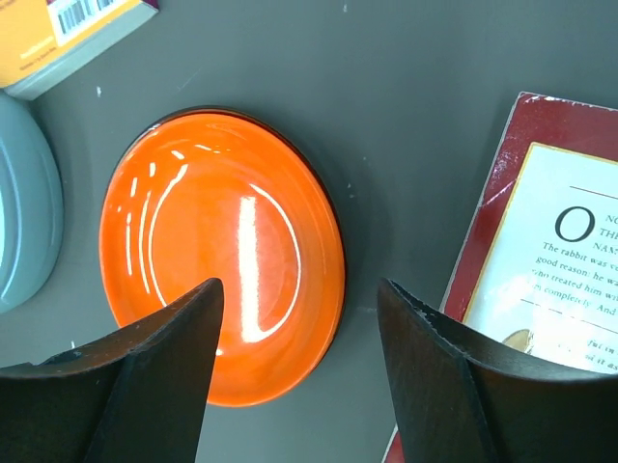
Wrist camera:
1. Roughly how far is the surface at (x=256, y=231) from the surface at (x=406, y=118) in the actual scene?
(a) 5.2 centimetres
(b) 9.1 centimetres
(b)
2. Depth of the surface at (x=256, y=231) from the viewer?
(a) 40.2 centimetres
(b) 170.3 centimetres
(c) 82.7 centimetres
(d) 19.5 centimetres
(d)
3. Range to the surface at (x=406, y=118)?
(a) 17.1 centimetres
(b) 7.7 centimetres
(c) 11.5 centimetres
(a)
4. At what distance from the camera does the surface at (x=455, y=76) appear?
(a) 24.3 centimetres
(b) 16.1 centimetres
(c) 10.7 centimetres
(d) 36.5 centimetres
(b)
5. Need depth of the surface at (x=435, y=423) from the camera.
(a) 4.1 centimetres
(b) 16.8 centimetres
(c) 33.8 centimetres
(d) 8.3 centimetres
(d)
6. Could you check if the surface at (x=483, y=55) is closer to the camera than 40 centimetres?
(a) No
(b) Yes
(b)
